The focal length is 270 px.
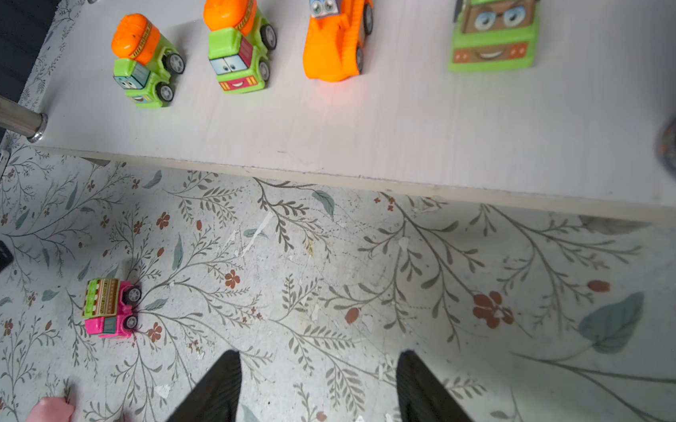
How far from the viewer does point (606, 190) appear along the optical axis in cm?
9.8

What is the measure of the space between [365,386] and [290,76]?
18.0 cm

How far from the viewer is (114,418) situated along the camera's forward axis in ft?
0.70

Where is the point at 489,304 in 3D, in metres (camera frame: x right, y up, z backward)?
(0.084, -0.049, -0.156)

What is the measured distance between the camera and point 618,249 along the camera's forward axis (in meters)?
0.14

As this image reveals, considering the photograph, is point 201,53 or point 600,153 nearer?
point 600,153

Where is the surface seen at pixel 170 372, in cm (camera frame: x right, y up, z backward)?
(-13.6, -12.3, -20.8)

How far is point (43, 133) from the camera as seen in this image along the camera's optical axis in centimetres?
24.6

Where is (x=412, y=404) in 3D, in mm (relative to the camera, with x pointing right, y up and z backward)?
(22, -54, -82)

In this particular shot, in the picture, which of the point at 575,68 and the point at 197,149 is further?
the point at 197,149

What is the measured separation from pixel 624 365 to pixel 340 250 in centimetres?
14.9

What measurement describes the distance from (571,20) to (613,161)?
0.06 m

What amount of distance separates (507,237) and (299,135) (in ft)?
0.43

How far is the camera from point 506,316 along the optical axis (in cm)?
15.2

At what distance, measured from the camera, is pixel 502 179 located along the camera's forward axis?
4.28 inches

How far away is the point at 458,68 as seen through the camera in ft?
0.39

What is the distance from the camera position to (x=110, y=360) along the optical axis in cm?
23.1

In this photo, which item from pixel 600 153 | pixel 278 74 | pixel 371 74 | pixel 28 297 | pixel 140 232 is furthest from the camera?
pixel 28 297

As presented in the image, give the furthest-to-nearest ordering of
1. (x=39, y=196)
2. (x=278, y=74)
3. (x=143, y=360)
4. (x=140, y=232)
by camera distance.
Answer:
(x=39, y=196) → (x=140, y=232) → (x=143, y=360) → (x=278, y=74)

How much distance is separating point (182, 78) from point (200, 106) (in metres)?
0.04

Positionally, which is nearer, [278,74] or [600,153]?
[600,153]

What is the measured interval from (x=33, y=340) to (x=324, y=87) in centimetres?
40.5

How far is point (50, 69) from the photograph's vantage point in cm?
43.0
